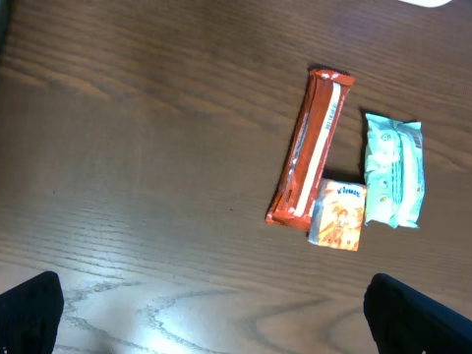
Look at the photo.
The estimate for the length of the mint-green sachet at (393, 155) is 12.2 centimeters.
